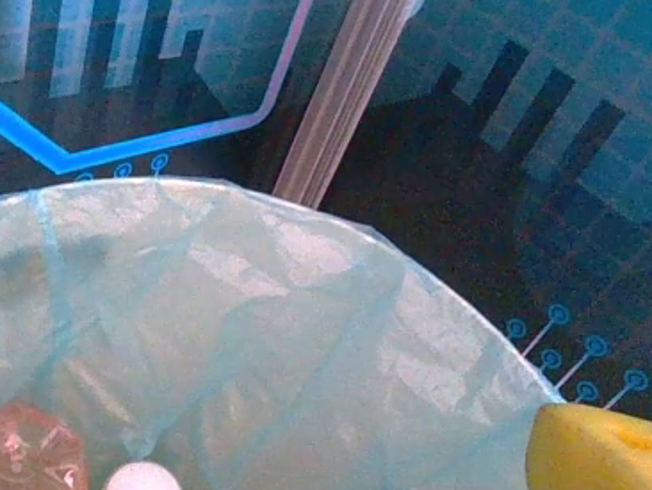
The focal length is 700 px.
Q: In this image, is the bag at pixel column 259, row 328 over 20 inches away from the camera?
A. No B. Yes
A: A.
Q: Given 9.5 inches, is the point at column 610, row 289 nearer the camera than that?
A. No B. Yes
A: A.
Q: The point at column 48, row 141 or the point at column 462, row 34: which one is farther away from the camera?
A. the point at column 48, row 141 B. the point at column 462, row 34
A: B.
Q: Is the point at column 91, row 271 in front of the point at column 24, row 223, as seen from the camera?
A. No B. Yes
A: A.
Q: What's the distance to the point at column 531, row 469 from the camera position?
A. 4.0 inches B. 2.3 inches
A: A.
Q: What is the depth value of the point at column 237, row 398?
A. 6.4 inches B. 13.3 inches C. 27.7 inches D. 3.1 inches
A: B.
